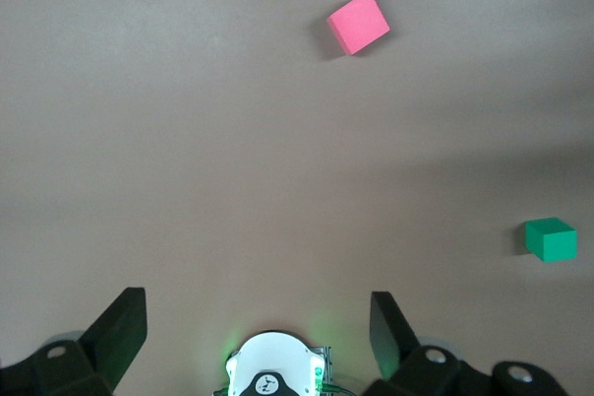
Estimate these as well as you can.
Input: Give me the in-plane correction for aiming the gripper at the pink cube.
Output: 10.8 cm right and 22.3 cm up
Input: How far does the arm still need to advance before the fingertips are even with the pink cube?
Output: 36.1 cm
